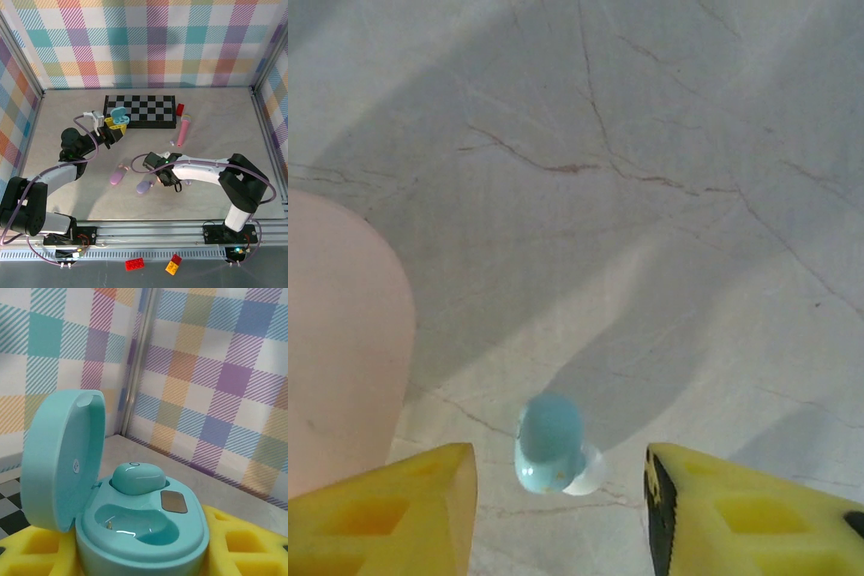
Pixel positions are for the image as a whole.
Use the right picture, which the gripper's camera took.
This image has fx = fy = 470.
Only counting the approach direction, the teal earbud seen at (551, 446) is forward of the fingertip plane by 0.3 inches.
